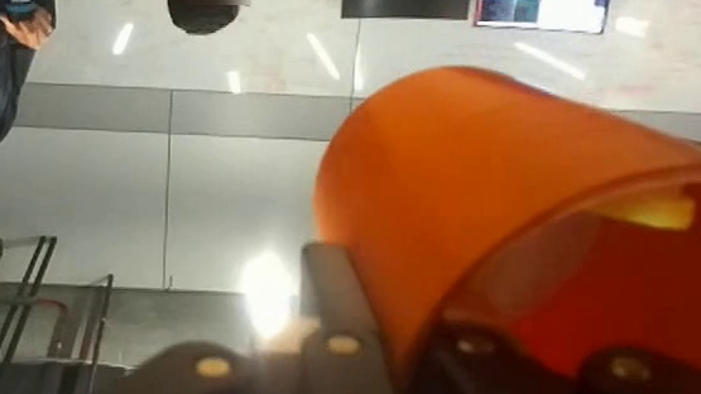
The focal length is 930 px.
1. What depth would a depth sensor at the camera report for pixel column 459, row 277?
A) 11 in
B) 5 in
C) 24 in
B
2. What depth would a depth sensor at the camera report for pixel column 282, row 106?
A) 198 in
B) 420 in
A
3. What depth would a depth sensor at the camera report for pixel column 212, row 221?
A) 490 in
B) 203 in
C) 316 in
D) 761 in
B
